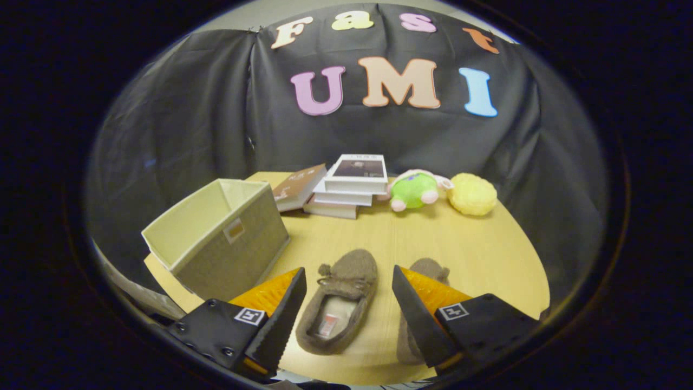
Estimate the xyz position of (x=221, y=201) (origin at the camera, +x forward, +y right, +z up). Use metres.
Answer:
(0.389, -0.349, 0.000)

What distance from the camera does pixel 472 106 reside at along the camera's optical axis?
539 mm

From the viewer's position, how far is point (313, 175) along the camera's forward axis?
58.8 centimetres

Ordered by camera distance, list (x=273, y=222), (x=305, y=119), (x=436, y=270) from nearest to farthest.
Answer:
(x=436, y=270) → (x=273, y=222) → (x=305, y=119)

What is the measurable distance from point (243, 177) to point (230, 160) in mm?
154

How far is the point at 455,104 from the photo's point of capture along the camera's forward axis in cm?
57.0

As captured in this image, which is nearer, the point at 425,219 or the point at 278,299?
the point at 278,299

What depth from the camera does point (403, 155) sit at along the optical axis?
31.44 inches

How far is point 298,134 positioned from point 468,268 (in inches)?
39.38

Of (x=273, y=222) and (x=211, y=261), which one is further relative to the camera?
(x=273, y=222)

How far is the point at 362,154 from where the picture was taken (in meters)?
0.86

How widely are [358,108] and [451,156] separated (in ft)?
1.67

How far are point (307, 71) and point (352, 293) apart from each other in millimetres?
1059

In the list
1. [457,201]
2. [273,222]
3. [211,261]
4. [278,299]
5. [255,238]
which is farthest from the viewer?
[457,201]

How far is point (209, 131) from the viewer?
0.64 m

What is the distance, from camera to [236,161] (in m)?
0.86

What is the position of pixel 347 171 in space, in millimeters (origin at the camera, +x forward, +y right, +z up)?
(516, -9, 101)

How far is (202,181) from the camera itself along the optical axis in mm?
667

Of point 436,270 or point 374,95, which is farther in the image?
point 374,95

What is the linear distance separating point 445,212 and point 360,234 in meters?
0.27

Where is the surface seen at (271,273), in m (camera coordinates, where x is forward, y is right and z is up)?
(0.316, -0.165, -0.172)

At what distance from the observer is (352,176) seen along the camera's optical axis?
18.89 inches

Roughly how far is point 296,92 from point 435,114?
0.72 m
